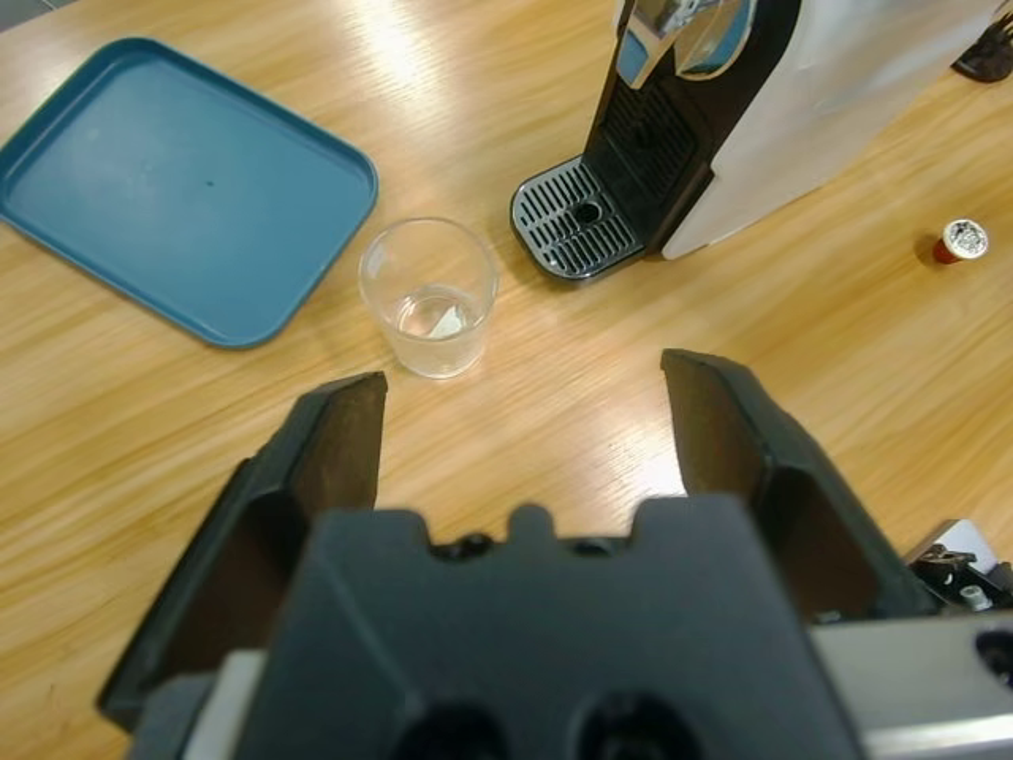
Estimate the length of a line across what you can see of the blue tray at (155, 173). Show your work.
Actual size ≈ 17.2 cm
Edges: (121, 290), (240, 85)
Size in pixels = sqrt((240 - 121)^2 + (290 - 85)^2) = 237 px
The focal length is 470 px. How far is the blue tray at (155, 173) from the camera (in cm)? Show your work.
Distance = focal length * actual size / size in pixels = 470 * 17.2 / 237 = 34.1 cm
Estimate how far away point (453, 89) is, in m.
0.368
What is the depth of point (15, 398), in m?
0.286
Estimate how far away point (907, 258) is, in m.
0.386
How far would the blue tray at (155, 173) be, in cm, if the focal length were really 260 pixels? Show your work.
Distance = focal length * actual size / size in pixels = 260 * 17.2 / 237 = 18.9 cm
